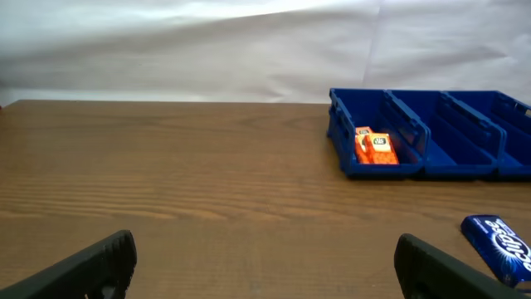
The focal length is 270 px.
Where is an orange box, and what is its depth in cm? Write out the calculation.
Position in the image: (378, 145)
Opposite edges: (366, 148), (393, 148)
Size in pixels = 393 - 366 = 27 px
Real size ≈ 3.7 cm
Depth = focal length × real size / size in pixels = 270 × 3.7 / 27 = 37.0 cm
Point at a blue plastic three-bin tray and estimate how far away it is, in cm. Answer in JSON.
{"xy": [458, 131], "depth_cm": 41.3}
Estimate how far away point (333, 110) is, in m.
0.445
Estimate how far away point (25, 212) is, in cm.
32.8
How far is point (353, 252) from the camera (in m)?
0.283
